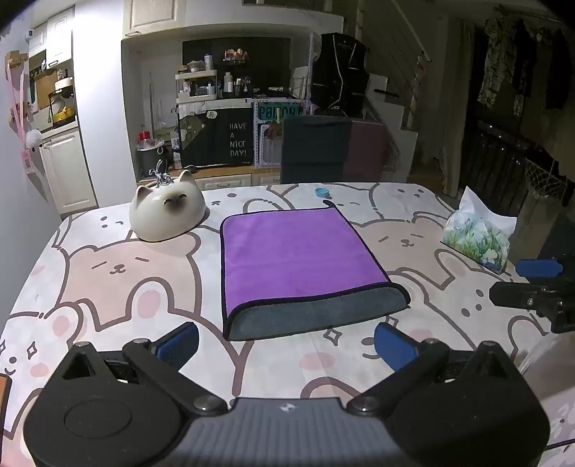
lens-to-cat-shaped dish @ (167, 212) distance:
50 centimetres.
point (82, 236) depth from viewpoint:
53 centimetres.
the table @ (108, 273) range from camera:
44 centimetres.
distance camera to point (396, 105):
199 centimetres.
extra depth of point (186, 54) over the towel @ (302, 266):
120 centimetres.
